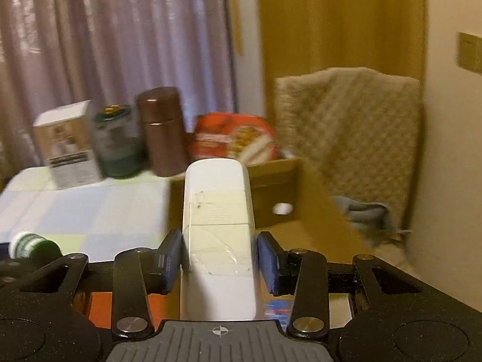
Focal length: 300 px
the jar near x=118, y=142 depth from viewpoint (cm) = 68.8
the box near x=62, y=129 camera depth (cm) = 63.8
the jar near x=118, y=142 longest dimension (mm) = 178
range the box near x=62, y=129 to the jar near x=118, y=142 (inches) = 5.5
